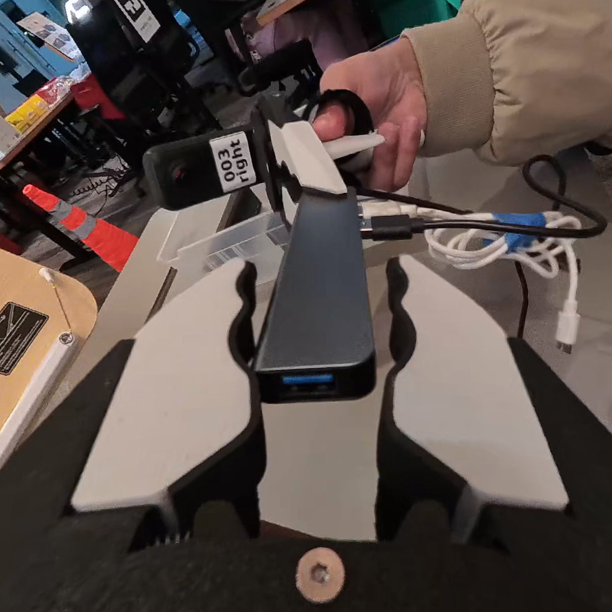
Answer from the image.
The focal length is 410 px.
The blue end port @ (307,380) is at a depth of 9.0 cm.
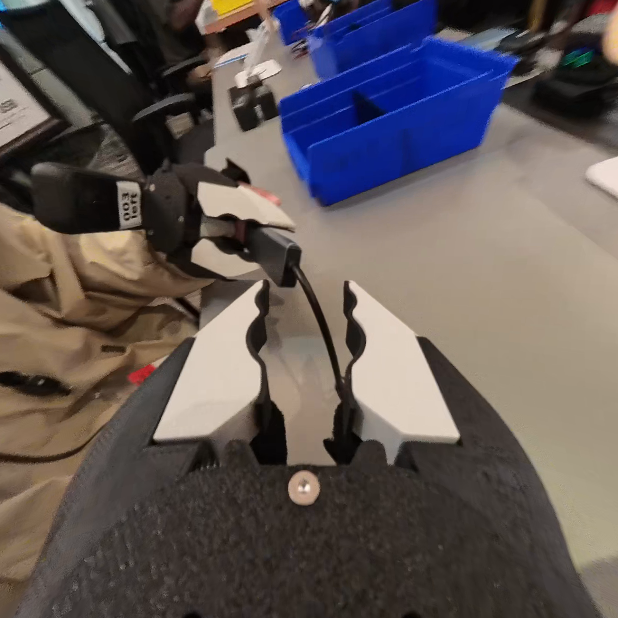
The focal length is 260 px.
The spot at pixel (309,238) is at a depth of 39.2 cm.
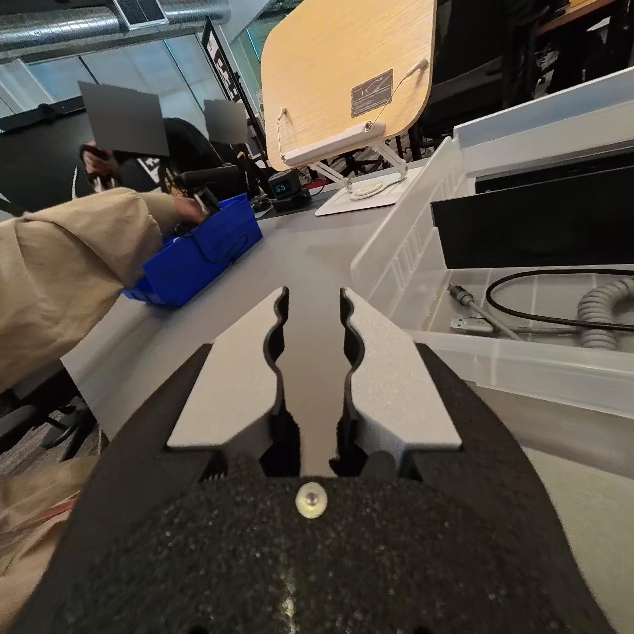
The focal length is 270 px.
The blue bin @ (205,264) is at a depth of 55.0 cm.
